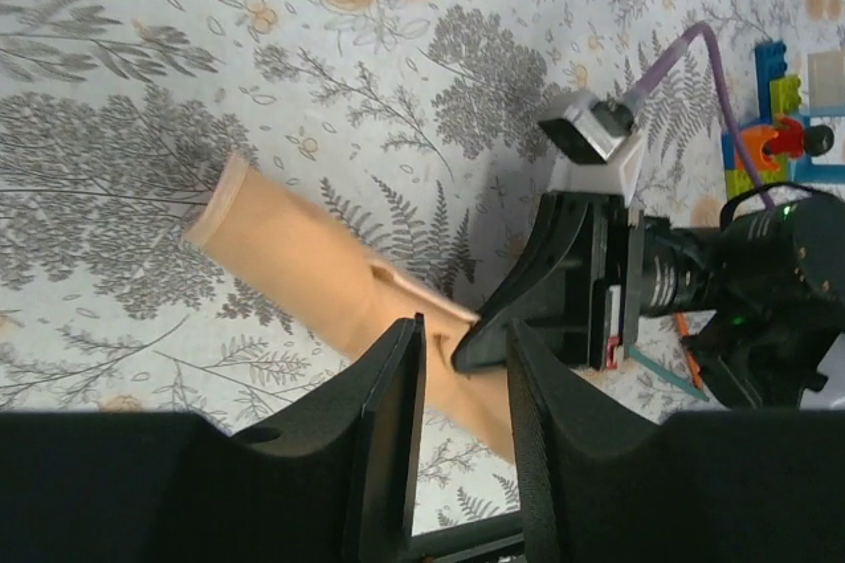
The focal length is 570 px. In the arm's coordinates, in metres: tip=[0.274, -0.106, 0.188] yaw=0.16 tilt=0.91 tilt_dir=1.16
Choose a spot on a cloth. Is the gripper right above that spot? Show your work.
Cloth: at (356, 56)
Going straight down, the gripper lands at: (296, 256)
Offset right in the picture ≈ 0.052 m
Offset up in the picture ≈ 0.099 m
Picture right, in the arm's axes = (cos(yaw), sin(yaw)) = (cos(0.16), sin(0.16)) = (0.987, 0.159)
Picture up, in the arm's axes = (-sin(yaw), cos(yaw)) = (-0.159, 0.987)
Move = offset right * picture right + offset up * picture up = 0.052 * (0.987, 0.159) + 0.099 * (-0.159, 0.987) = (0.036, 0.106) m
Goal = tip + move = (0.274, -0.106) + (0.036, 0.106) = (0.310, 0.000) m
Length of the move = sqrt(0.036^2 + 0.106^2) = 0.112 m
Lined up (within 0.02 m)? 0.112 >= 0.02, so no
